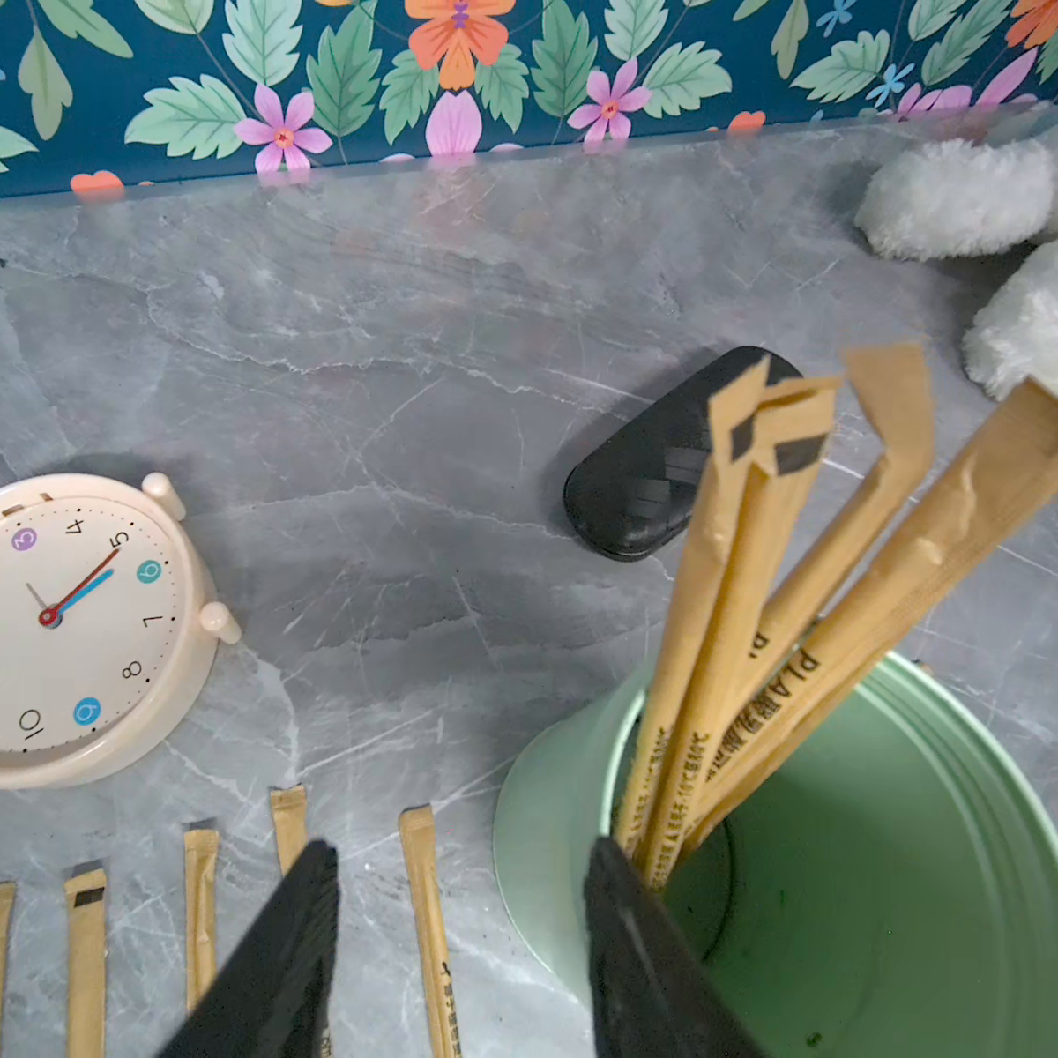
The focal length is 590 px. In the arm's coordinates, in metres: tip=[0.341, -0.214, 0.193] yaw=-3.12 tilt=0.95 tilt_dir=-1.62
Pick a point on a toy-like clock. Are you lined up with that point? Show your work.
Toy-like clock: at (45, 631)
Spot straight below the gripper: (432, 860)
Gap right in the picture ≈ -0.165 m
Gap up in the picture ≈ 0.082 m
Picture right, in the arm's axes = (cos(yaw), sin(yaw)) = (cos(-3.12), sin(-3.12)) = (-1.000, -0.022)
Picture up, in the arm's axes = (-sin(yaw), cos(yaw)) = (0.022, -1.000)
Move = gap right · picture right + gap up · picture up = -0.165 · (-1.000, -0.022) + 0.082 · (0.022, -1.000) = (0.167, -0.078) m
Goal = tip + move = (0.341, -0.214) + (0.167, -0.078) = (0.508, -0.292) m
Length of the move = √(0.167² + (-0.078)²) = 0.184 m
Lined up (within 0.02 m)? 0.184 ≥ 0.02, so no
